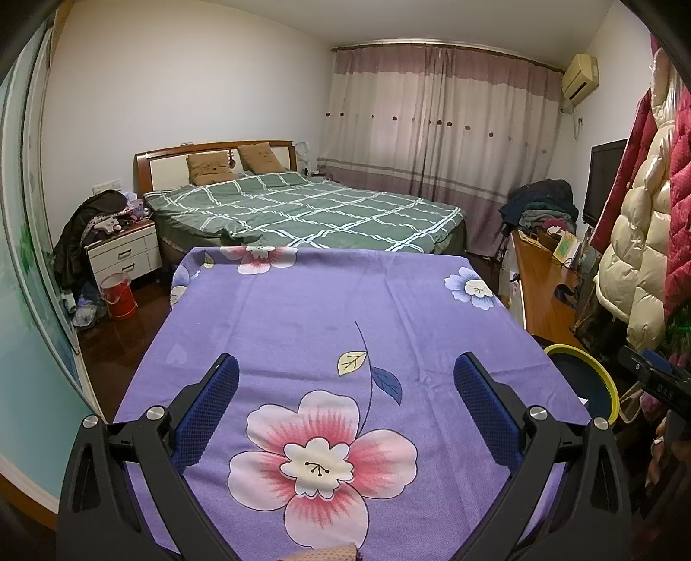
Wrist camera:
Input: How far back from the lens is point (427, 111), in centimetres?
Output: Around 250.3 centimetres.
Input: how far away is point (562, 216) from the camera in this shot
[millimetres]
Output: Roughly 1628 millimetres from the viewpoint.
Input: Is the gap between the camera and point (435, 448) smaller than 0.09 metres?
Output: nope
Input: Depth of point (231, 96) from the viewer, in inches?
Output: That's 78.0 inches.
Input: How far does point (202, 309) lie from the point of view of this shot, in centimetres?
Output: Approximately 37.9 centimetres.
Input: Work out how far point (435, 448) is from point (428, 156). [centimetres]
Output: Somewhere around 314.8 centimetres.
